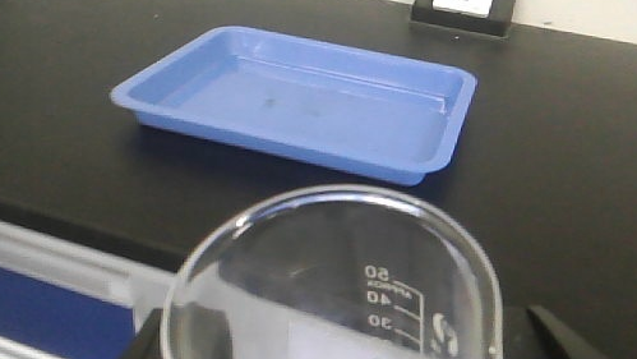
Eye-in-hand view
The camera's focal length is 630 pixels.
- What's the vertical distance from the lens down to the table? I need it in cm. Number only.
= 29.2
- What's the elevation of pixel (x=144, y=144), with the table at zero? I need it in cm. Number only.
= 0.0
